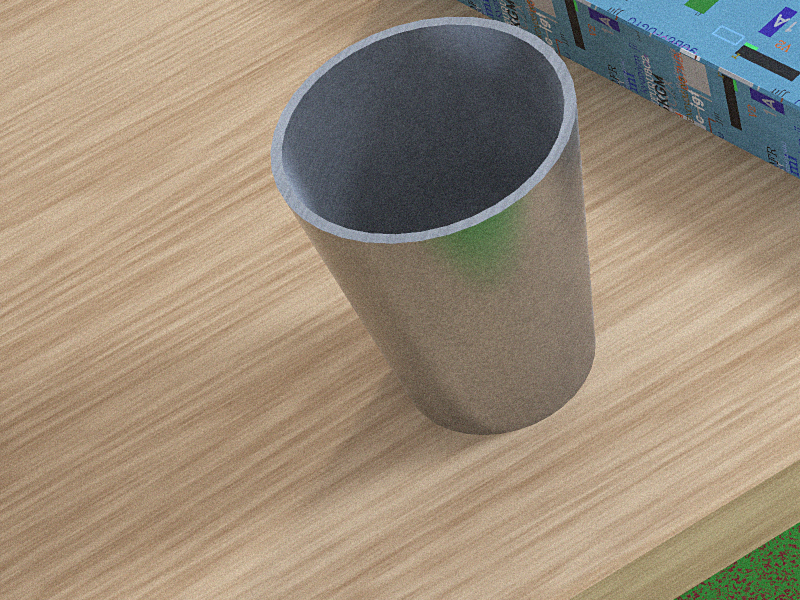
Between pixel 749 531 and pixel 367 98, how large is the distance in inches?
6.09

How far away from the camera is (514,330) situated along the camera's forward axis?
0.579 meters

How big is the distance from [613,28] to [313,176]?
12.9cm

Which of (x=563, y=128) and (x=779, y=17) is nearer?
(x=563, y=128)

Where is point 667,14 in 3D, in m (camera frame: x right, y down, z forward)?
(0.079, -0.085, 0.663)

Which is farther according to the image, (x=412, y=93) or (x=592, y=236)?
(x=592, y=236)

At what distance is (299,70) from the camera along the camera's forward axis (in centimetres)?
73.6

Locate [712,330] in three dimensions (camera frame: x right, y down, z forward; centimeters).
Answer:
(8.7, 0.8, 62.2)

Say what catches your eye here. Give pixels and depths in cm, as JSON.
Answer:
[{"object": "cup", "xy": [438, 161], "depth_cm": 62.0}]

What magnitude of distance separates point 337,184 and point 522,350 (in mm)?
68

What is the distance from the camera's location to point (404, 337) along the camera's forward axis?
0.582m

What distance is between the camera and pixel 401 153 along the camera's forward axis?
615 millimetres

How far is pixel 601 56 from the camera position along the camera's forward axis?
2.263 ft

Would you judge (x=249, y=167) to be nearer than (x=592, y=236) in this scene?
No

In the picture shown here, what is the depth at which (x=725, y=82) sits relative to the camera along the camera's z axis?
2.116 ft

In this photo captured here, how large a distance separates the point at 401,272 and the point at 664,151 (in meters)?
0.147

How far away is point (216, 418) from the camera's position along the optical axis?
2.119ft

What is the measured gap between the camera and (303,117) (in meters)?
0.586
